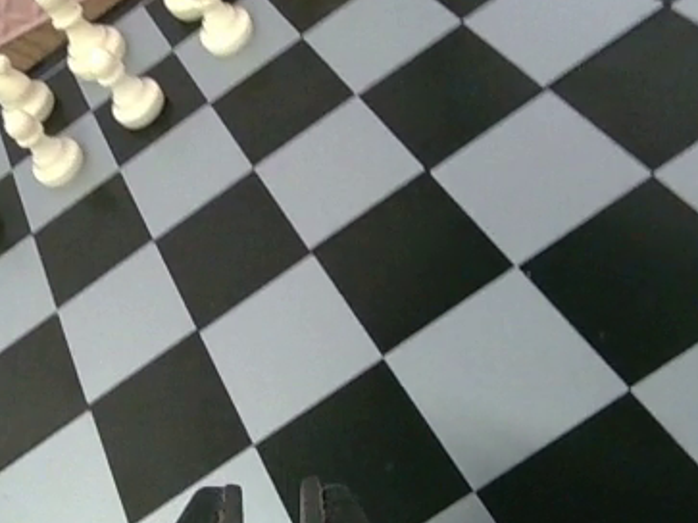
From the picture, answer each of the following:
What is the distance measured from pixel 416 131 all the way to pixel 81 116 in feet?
0.360

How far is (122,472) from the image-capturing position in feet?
0.516

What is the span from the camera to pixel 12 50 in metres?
0.290

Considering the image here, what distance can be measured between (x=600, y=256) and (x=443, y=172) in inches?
1.54

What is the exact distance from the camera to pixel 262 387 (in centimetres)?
15.7

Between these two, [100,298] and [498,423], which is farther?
[100,298]

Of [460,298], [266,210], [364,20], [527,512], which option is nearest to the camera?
[527,512]

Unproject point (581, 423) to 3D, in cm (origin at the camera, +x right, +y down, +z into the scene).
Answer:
(3.9, 2.8, 13.3)

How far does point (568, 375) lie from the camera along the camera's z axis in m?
0.138

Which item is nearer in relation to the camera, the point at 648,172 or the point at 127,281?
the point at 648,172

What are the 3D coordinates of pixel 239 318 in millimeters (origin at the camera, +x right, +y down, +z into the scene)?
(-25, 13, 168)

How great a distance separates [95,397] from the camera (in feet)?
0.558

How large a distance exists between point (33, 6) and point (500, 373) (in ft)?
0.798

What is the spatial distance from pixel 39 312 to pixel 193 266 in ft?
0.152

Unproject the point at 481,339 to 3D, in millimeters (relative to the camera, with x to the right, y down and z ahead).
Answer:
(25, 15, 147)

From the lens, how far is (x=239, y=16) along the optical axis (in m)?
0.214

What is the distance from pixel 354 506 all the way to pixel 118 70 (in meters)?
0.154

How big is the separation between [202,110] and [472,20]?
2.95 inches

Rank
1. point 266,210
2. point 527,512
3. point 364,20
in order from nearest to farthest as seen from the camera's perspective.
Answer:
point 527,512
point 266,210
point 364,20

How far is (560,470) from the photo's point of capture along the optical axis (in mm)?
130

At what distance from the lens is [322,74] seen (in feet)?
0.649

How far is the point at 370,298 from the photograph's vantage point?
0.522 ft

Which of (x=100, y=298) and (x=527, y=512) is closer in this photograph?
(x=527, y=512)
